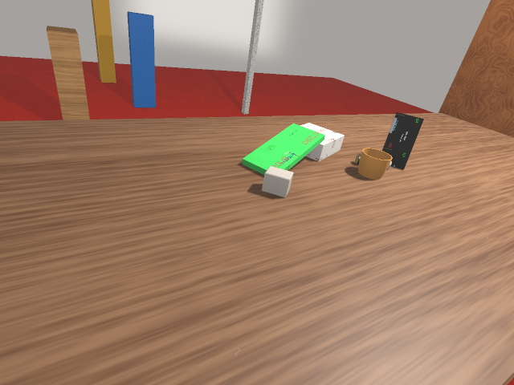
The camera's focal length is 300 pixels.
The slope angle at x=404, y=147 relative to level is 69°.
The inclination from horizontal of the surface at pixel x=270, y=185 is 90°.
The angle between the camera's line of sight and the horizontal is 30°.
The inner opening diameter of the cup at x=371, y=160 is 0.049 meters.
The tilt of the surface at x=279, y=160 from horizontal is 14°.
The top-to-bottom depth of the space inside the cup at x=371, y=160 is 0.037 meters.
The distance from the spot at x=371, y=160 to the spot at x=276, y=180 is 0.196 meters.
